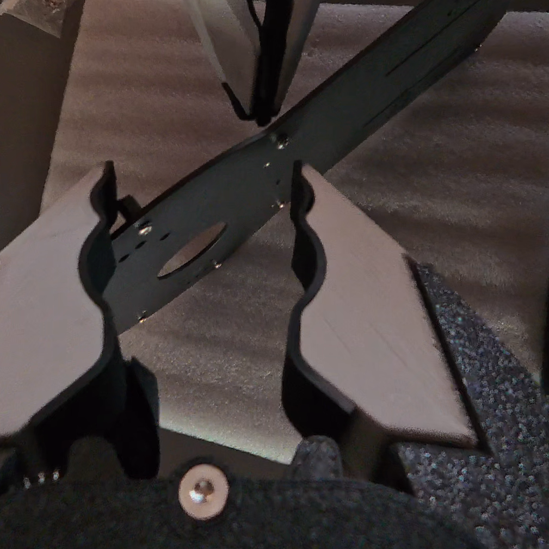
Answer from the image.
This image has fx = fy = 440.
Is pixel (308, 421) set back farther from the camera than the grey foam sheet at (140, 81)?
no
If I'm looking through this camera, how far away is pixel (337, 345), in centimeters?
8.0 centimeters
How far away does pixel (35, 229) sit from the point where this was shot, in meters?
0.094 meters
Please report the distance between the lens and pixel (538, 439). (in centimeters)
7.2 centimeters
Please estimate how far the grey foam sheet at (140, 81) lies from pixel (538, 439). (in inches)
11.3 inches
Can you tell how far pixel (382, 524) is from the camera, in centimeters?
5.6 centimeters
